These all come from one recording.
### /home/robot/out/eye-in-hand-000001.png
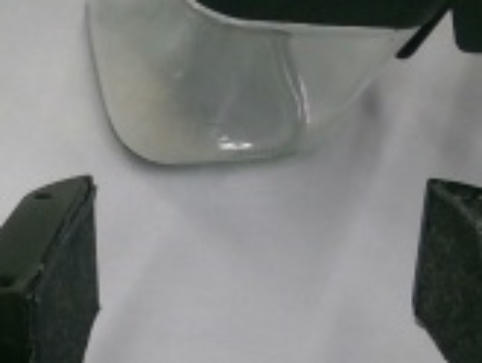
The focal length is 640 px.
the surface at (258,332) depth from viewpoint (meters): 0.177
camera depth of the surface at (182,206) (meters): 0.187
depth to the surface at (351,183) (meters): 0.215
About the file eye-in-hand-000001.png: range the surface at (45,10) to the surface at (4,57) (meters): 0.024
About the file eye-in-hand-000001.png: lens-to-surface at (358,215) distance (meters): 0.209
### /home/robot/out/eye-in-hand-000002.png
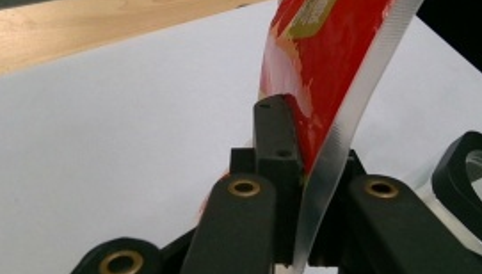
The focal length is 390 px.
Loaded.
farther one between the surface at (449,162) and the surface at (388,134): surface at (388,134)
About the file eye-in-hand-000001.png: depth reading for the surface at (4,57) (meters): 0.189
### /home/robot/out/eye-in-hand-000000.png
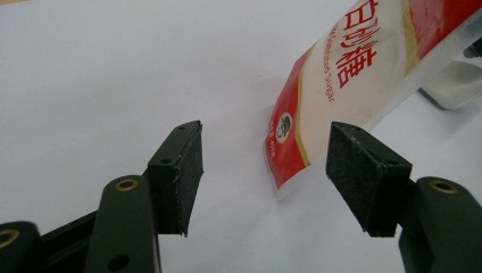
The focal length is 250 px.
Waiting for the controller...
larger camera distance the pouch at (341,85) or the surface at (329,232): surface at (329,232)
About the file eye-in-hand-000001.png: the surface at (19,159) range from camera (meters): 0.175
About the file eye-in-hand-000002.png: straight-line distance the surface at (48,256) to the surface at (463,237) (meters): 0.234
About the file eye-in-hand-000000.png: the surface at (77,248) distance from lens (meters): 0.063
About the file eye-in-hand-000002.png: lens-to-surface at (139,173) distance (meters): 0.248
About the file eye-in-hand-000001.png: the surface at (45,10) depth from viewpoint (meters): 0.203
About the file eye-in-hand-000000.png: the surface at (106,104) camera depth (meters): 0.194
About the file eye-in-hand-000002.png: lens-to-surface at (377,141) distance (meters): 0.348
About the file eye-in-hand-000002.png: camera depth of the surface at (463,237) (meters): 0.229
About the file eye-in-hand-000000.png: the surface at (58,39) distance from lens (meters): 0.210
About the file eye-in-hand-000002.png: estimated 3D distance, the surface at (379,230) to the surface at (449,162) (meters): 0.200
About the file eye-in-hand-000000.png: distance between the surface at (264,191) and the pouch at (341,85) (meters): 0.101
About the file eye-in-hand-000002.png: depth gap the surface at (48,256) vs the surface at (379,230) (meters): 0.140
